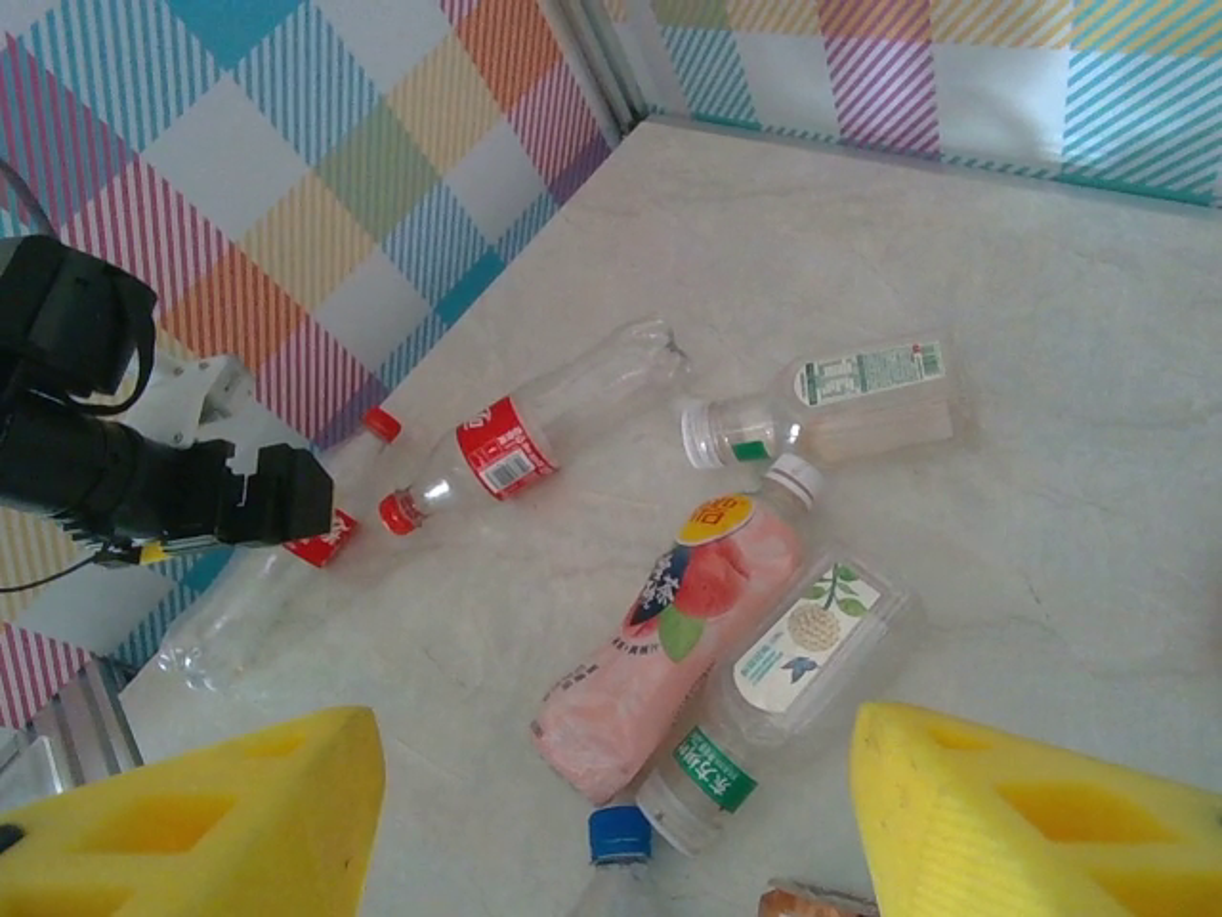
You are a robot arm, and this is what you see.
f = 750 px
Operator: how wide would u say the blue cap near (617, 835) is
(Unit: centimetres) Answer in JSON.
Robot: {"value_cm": 3.0}
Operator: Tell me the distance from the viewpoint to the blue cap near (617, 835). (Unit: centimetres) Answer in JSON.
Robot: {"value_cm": 35.5}
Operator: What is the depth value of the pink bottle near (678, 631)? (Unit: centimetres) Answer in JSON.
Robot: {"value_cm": 37.1}
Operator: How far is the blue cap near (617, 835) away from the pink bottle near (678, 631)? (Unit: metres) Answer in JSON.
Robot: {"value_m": 0.100}
